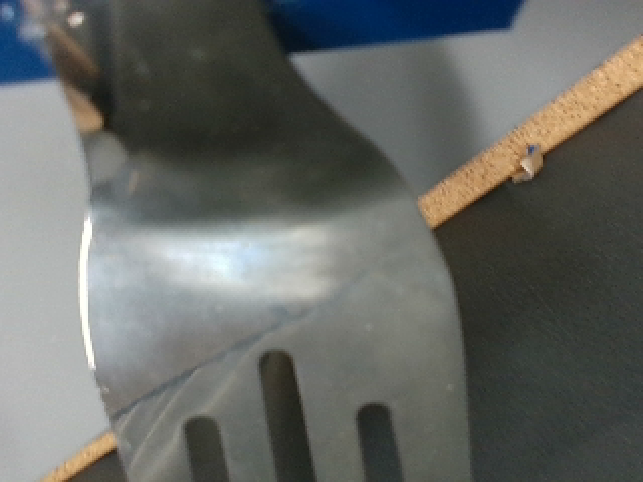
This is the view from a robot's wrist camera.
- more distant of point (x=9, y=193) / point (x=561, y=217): Point (x=561, y=217)
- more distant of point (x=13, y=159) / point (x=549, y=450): Point (x=549, y=450)
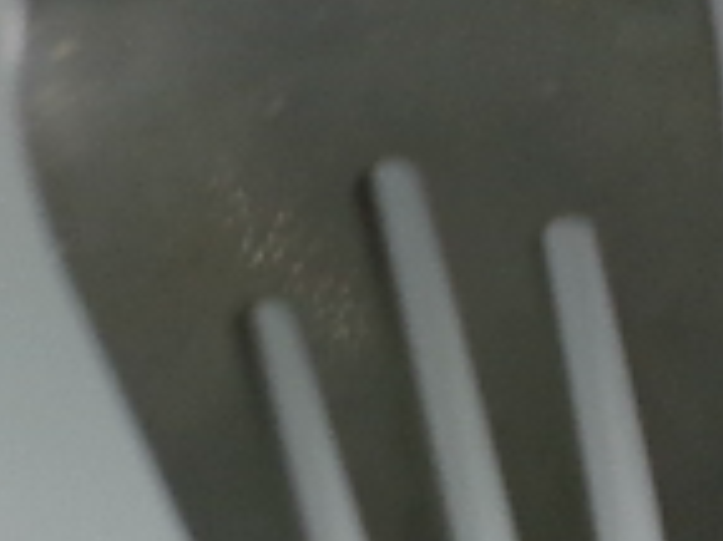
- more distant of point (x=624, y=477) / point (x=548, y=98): Point (x=624, y=477)
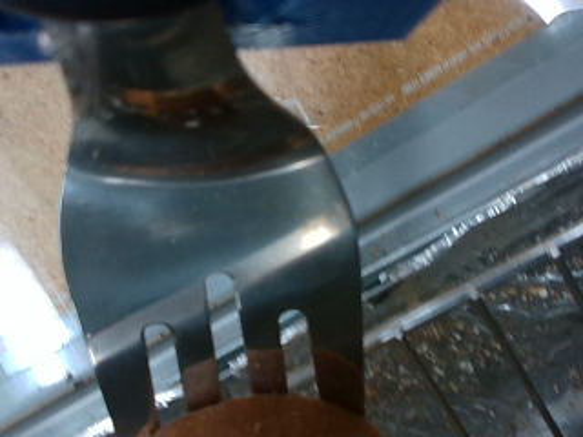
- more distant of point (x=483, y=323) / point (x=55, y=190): Point (x=55, y=190)
